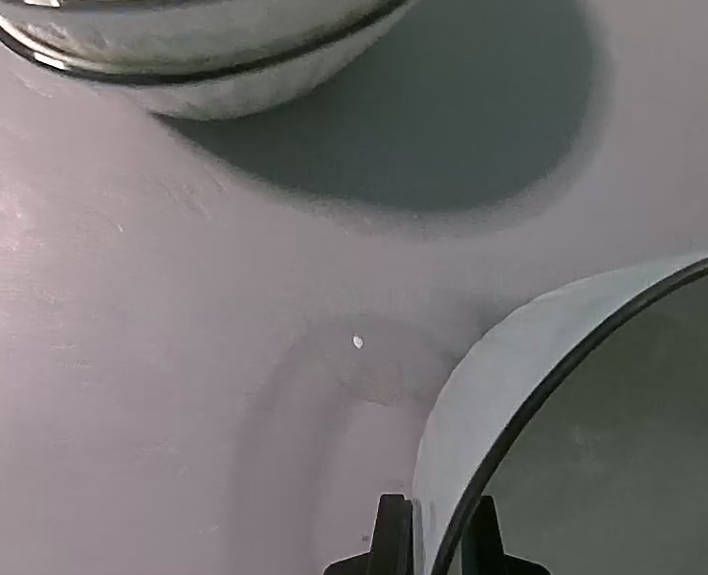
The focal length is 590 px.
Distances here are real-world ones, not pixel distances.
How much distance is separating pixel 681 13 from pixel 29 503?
25.1cm

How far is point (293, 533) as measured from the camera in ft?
0.457

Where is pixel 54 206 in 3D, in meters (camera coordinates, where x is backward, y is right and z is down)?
(-0.138, -0.078, -0.023)

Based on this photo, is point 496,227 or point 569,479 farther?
point 496,227

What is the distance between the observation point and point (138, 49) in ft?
0.265

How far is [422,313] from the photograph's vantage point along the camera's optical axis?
14.7 cm

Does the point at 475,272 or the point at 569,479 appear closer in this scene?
the point at 569,479

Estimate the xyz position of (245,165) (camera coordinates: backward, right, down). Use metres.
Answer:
(-0.145, -0.028, -0.031)

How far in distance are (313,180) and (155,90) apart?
5.7cm

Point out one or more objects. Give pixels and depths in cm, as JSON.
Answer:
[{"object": "grey table", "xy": [53, 337], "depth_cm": 13.6}]

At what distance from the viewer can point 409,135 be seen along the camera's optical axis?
150mm

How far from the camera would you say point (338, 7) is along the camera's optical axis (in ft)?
0.270

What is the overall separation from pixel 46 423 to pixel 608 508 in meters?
0.143

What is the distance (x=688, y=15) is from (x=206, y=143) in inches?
6.41

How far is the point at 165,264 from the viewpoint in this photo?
141 mm

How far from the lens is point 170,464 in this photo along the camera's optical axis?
0.137m

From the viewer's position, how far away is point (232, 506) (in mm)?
138
